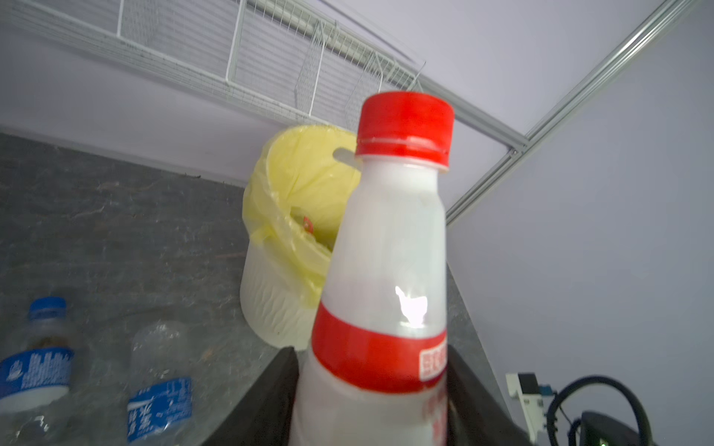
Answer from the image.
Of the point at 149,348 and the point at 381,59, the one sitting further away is the point at 381,59.
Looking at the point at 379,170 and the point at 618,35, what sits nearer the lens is the point at 379,170.
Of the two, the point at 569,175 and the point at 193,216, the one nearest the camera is the point at 193,216.
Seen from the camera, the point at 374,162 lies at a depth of 7.5 centimetres.
